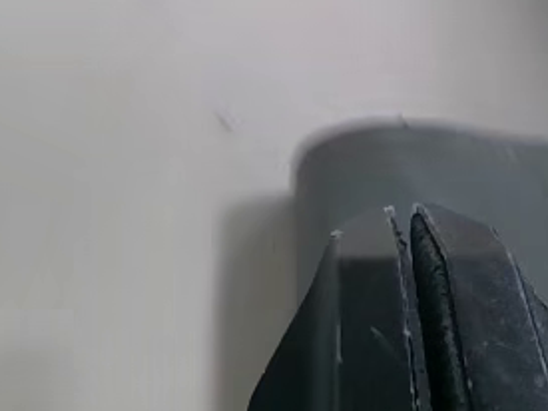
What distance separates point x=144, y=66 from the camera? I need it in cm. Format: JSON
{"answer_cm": 17.3}
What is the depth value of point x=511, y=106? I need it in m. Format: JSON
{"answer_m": 0.215}
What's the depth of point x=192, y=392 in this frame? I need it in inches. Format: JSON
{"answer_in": 5.7}
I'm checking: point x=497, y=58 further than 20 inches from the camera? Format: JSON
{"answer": false}
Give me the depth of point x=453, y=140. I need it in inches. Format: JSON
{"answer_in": 6.1}
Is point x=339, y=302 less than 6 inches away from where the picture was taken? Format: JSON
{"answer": true}
